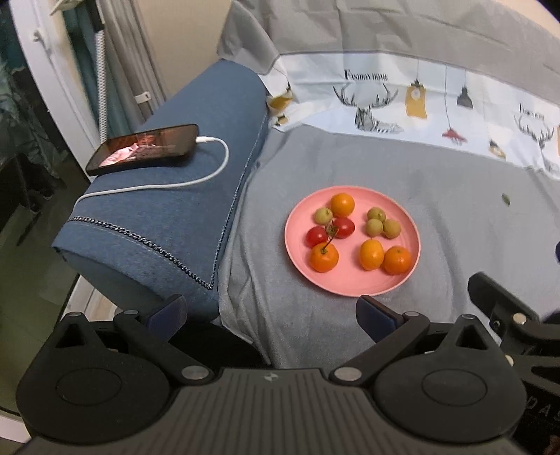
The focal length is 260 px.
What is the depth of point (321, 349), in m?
0.290
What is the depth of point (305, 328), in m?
0.307
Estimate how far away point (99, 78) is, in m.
0.497
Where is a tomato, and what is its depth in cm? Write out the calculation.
Position in the image: (315, 236)
Edges: (305, 240), (326, 231)
Size in the image = sqrt((326 - 305)^2 + (240 - 231)^2) = 23 px
Real size ≈ 3.3 cm
Depth = focal length * real size / size in the image = 260 * 3.3 / 23 = 37.3 cm
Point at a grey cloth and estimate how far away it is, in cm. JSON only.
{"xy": [452, 191], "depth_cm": 42.1}
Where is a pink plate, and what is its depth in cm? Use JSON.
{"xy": [349, 280], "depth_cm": 33.6}
